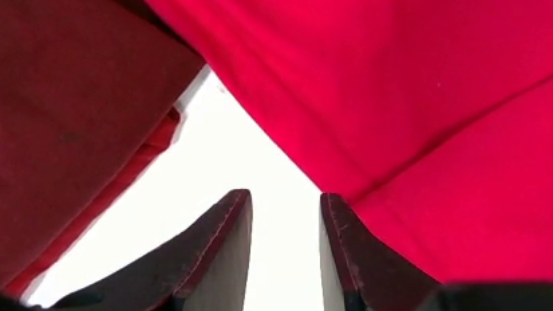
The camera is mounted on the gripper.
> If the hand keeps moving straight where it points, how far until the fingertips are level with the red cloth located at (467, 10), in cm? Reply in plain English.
The forward distance from the fingertips along the approach axis to the red cloth located at (467, 10) is 10.6 cm.
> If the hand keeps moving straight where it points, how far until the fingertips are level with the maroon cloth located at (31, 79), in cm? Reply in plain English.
The forward distance from the fingertips along the approach axis to the maroon cloth located at (31, 79) is 7.8 cm.
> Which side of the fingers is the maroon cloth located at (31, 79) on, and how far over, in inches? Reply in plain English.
The sideways correction needed to align the end effector with the maroon cloth located at (31, 79) is 4.4 in left.
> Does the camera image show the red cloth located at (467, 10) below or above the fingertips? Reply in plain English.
In the camera image, the red cloth located at (467, 10) is above the fingertips.
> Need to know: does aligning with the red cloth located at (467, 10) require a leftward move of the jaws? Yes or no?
no
